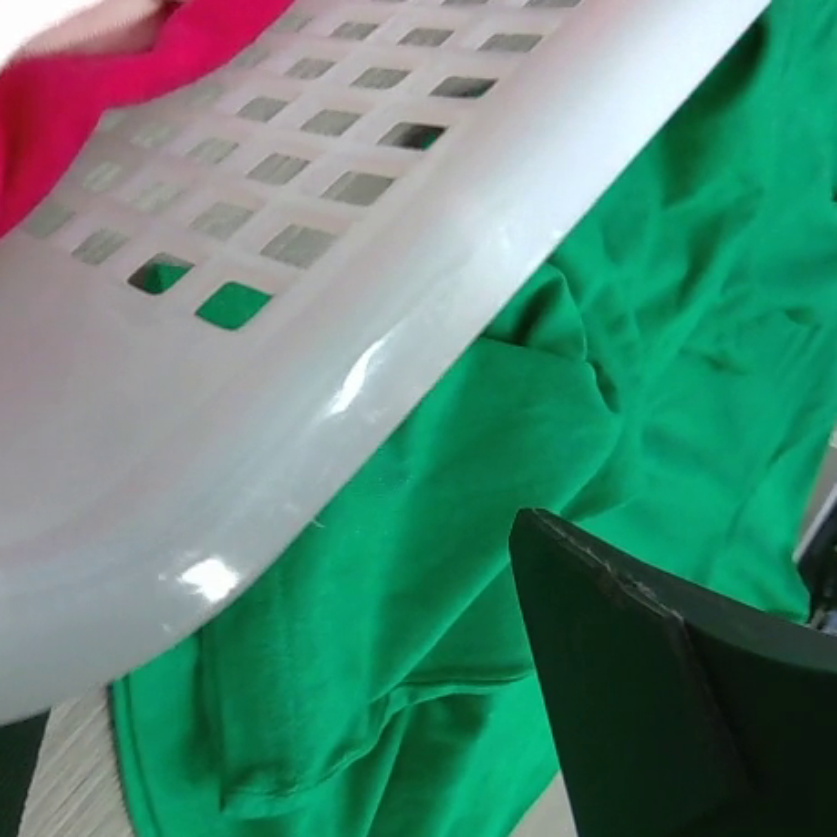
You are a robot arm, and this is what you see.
For alignment with the green cloth located at <653, 392>, the direction of travel is right.
Along where the gripper points, the separation between its tips and the green cloth located at <653, 392> is 5 inches.
